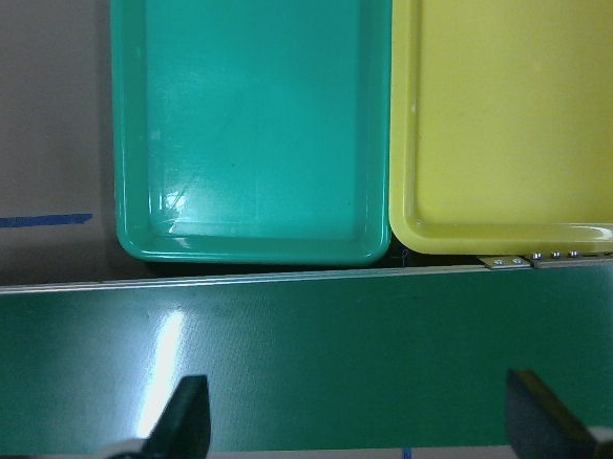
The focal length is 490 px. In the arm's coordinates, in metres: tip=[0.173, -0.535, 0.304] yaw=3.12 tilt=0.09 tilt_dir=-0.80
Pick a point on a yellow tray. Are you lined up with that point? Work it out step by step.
Yellow tray: pixel (522, 139)
Where the gripper would land: (353, 256)
Error right in the image ≈ 0.156 m
Error up in the image ≈ 0.102 m
Image right, in the arm's axes = (cos(yaw), sin(yaw)) = (cos(3.12), sin(3.12)) = (-1.000, 0.022)
Image up, in the arm's axes = (-sin(yaw), cos(yaw)) = (-0.022, -1.000)
Move = error right · image right + error up · image up = 0.156 · (-1.000, 0.022) + 0.102 · (-0.022, -1.000) = (-0.158, -0.099) m
Goal = tip + move = (0.173, -0.535) + (-0.158, -0.099) = (0.015, -0.634) m
Distance to move = √((-0.158)² + (-0.099)²) = 0.186 m
Lined up (within 0.02 m)? 0.186 ≥ 0.02, so no
